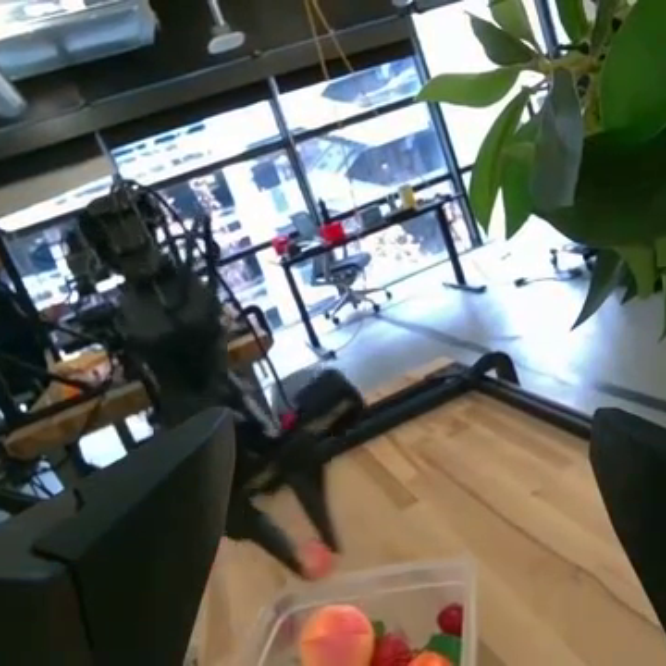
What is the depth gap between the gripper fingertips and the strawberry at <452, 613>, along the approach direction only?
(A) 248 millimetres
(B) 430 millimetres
A

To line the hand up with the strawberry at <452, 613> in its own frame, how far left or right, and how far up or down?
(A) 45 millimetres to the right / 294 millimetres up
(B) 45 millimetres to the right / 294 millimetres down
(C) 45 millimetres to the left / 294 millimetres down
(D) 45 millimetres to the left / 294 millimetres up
B

